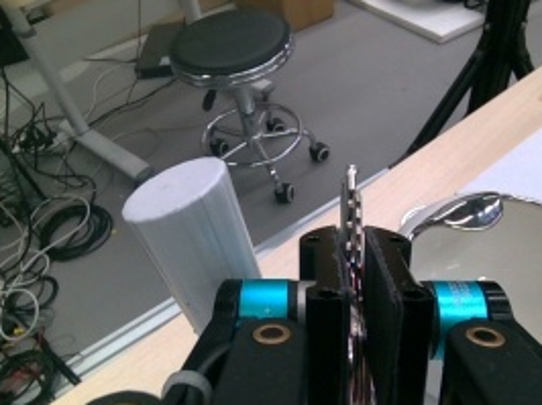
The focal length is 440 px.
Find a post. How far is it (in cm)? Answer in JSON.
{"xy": [182, 235], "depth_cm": 7.6}
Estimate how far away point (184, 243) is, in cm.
7.7
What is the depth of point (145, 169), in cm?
141.6
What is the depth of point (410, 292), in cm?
8.1
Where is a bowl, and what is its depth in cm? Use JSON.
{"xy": [528, 275], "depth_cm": 28.8}
